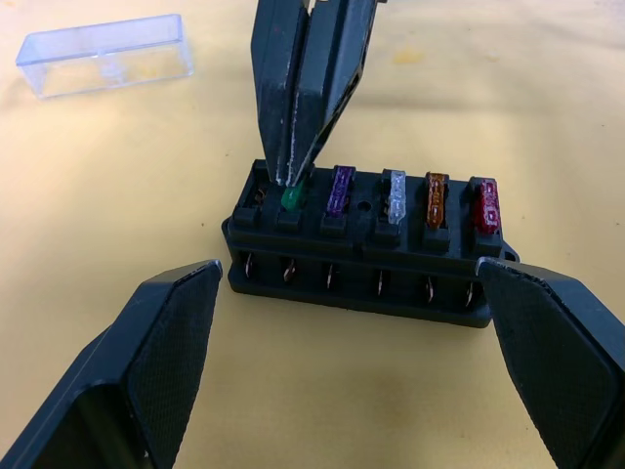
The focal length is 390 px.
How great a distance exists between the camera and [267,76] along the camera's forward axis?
11.5 cm

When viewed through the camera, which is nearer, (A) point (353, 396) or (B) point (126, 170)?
(A) point (353, 396)

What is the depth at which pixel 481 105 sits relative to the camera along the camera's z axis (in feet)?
0.68

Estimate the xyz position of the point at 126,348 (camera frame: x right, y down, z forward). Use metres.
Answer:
(-0.030, 0.019, 0.062)

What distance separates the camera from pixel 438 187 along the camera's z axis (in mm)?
128

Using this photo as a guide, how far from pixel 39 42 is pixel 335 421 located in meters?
0.26

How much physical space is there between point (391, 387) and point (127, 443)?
83mm

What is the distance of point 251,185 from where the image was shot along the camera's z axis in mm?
136

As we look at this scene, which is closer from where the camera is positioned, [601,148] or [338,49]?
[338,49]

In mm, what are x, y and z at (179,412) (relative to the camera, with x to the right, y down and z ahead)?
(-26, 35, 75)

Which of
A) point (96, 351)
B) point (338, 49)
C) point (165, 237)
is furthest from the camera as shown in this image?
point (165, 237)

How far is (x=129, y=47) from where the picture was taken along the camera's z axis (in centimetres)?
22.5

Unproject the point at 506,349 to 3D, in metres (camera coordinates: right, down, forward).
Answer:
(0.045, 0.027, 0.088)

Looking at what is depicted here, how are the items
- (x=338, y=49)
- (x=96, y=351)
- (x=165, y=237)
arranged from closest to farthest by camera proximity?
(x=96, y=351), (x=338, y=49), (x=165, y=237)

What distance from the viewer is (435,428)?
0.11 meters

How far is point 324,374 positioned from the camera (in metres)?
0.12

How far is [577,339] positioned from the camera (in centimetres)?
6.3

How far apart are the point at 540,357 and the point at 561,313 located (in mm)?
11

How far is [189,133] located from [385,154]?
101mm

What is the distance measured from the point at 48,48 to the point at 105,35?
0.03 meters

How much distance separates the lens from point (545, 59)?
0.763 ft

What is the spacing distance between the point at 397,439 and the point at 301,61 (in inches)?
4.48

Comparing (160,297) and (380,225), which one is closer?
(160,297)
